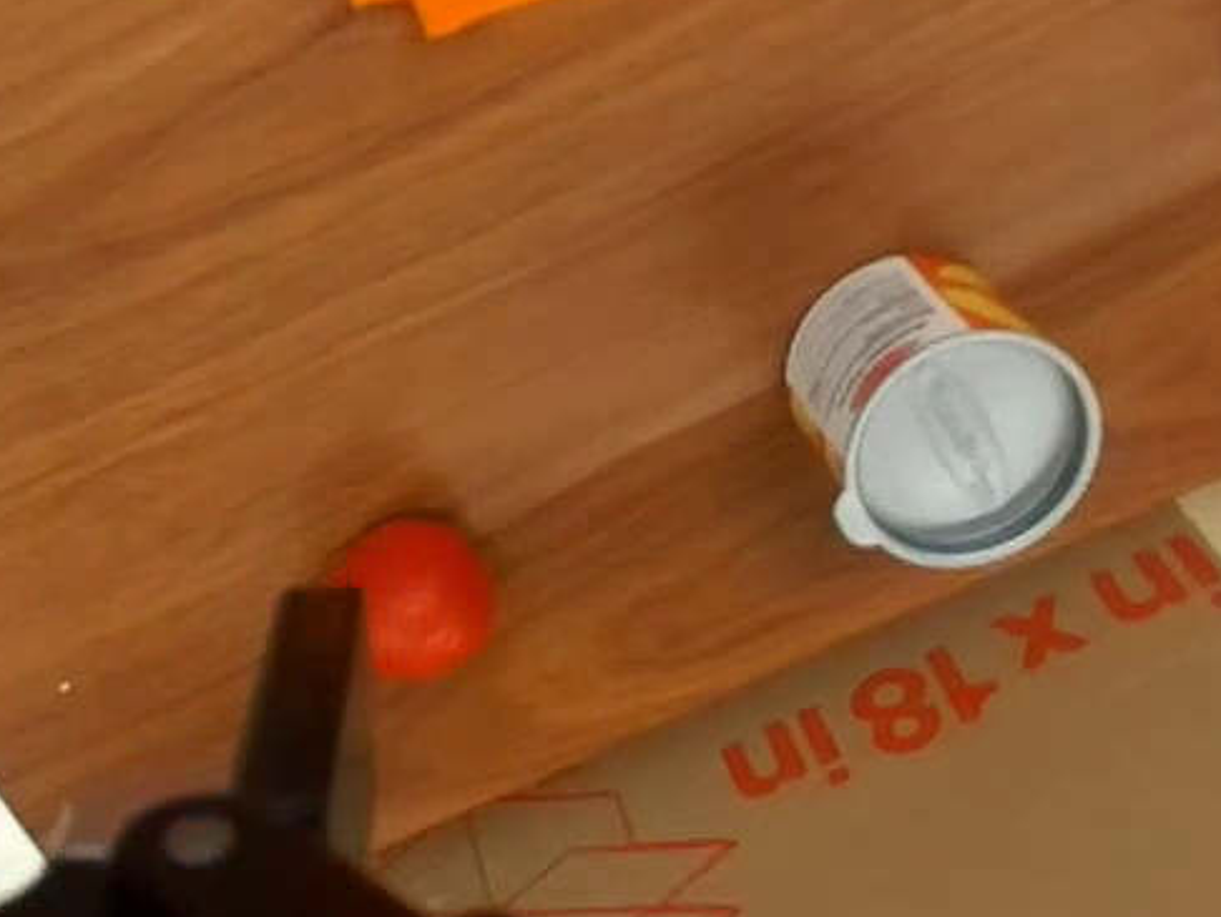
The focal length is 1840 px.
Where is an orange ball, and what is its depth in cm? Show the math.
Pixel: (418, 576)
Edges: (387, 520), (451, 670)
Span in pixels = sqrt((451 - 387)^2 + (670 - 520)^2) = 163 px
True span: about 4.3 cm
Depth = focal length * true span / span in pixels = 1840 * 4.3 / 163 = 48.5 cm
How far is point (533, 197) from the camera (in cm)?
47.3
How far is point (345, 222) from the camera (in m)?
0.467
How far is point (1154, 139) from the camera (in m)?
0.494
